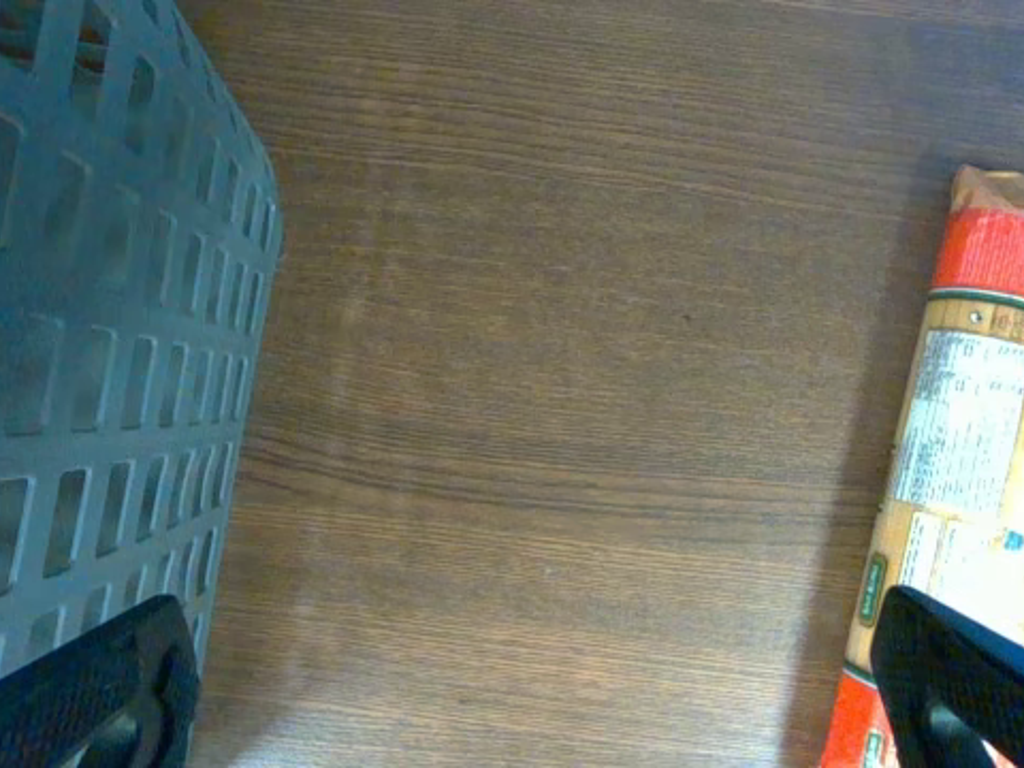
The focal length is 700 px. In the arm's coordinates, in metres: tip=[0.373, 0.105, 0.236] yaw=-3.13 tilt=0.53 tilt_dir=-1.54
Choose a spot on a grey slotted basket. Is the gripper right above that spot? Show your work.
Grey slotted basket: pixel (69, 214)
Going straight down, the gripper lands at: (543, 491)
Error right in the picture ≈ -0.122 m
Error up in the picture ≈ 0.082 m
Picture right, in the arm's axes = (cos(yaw), sin(yaw)) = (cos(-3.13), sin(-3.13)) = (-1.000, -0.012)
Picture up, in the arm's axes = (-sin(yaw), cos(yaw)) = (0.012, -1.000)
Move = error right × picture right + error up × picture up = -0.122 × (-1.000, -0.012) + 0.082 × (0.012, -1.000) = (0.123, -0.081) m
Target = tip + move = (0.373, 0.105) + (0.123, -0.081) = (0.496, 0.024) m
Length of the move = √(0.123² + (-0.081)²) = 0.147 m
Lined up (within 0.02 m)? 0.147 ≥ 0.02, so no
